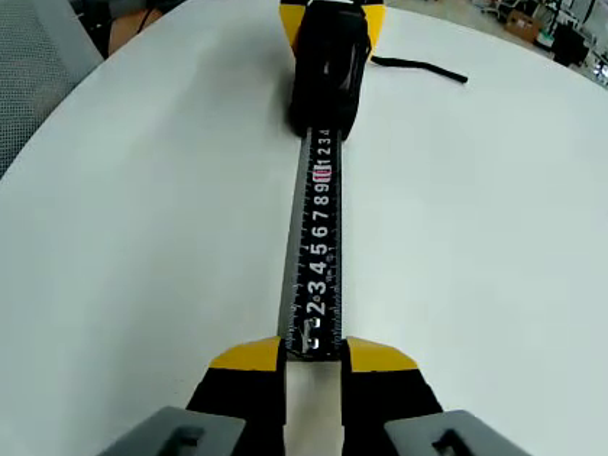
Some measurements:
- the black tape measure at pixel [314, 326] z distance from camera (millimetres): 123
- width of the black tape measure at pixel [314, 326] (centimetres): 2
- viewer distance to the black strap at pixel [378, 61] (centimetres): 30
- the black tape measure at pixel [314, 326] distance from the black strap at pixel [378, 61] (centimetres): 27
